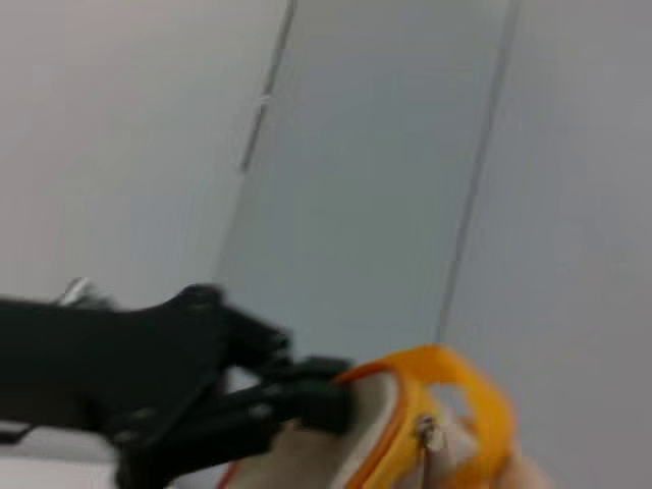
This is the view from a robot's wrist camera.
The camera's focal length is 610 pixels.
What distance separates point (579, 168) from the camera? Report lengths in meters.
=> 0.550 m
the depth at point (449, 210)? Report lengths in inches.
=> 24.7 in
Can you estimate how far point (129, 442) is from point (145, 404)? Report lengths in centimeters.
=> 1.4 cm
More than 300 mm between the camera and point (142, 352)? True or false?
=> false
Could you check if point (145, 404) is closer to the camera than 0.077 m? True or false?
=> false
